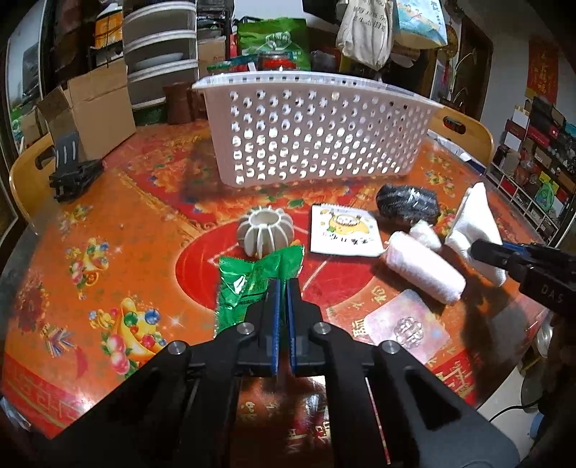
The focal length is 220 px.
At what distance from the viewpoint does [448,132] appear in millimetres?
614

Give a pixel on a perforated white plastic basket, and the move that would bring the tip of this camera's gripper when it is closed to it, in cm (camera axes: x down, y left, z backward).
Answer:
(309,133), offset (-12.5, -2.7, -7.1)

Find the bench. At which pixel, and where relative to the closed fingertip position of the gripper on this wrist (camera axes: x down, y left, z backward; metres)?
(107, 223), offset (-0.037, 0.210, -0.076)

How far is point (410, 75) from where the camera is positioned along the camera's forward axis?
0.813 metres

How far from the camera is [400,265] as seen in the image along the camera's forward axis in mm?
153

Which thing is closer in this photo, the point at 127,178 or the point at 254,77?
the point at 127,178

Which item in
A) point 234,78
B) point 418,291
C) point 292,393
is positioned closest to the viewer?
point 292,393

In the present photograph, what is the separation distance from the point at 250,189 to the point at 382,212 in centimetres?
15.0

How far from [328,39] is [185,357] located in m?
1.623

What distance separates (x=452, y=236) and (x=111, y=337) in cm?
29.0

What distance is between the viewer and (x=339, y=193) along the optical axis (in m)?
0.255

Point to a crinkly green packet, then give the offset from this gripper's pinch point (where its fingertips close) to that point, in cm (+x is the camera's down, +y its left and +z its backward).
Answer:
(251, 284), offset (0.6, 2.1, -2.0)

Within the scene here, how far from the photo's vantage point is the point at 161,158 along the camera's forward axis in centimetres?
32.9

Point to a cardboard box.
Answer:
[90,107]

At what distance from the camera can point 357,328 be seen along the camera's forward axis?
13.7cm

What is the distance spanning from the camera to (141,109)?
1.612 feet

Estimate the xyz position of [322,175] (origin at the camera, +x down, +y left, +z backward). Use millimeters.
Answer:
(-59, -47, -252)

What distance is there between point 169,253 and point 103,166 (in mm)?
313

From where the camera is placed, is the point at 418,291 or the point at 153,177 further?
the point at 153,177

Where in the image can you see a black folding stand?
[73,169]

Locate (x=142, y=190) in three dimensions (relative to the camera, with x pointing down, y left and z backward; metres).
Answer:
(-0.048, 0.190, -0.256)

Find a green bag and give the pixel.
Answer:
[273,43]

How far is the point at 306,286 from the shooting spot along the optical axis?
0.164 m
